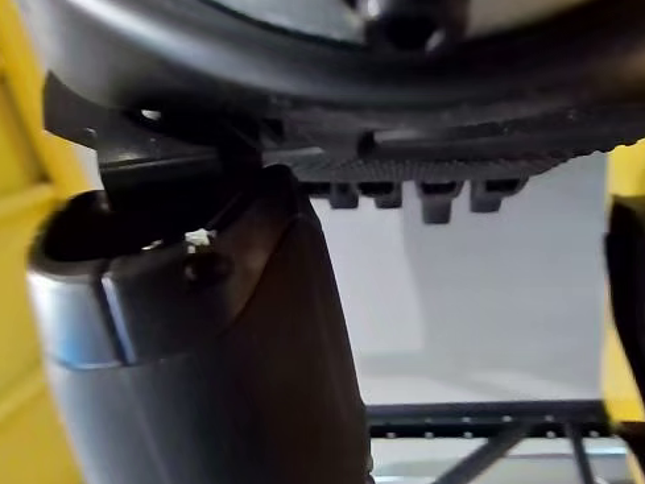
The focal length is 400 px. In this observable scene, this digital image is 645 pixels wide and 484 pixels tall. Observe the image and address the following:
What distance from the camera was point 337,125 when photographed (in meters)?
0.06

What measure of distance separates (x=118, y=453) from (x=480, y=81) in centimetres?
7.0

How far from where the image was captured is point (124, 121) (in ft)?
0.20

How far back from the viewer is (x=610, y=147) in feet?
0.19

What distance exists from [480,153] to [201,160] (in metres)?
0.05

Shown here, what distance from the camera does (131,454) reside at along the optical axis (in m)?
0.06

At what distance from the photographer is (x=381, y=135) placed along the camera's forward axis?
0.06 meters

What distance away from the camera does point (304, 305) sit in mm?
64

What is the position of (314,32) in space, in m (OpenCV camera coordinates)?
(-0.001, -0.032, 0.061)

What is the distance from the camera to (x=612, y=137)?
0.178 ft

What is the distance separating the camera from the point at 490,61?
52mm

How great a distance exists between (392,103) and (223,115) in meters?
0.03

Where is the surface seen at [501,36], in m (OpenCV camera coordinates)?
(0.024, -0.028, 0.052)

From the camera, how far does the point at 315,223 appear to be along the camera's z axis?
69 millimetres

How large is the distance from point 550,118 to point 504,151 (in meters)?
0.01

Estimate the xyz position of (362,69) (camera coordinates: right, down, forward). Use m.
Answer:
(0.006, -0.027, 0.061)

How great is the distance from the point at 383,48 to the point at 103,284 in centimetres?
5.1

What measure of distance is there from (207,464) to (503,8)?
76 mm
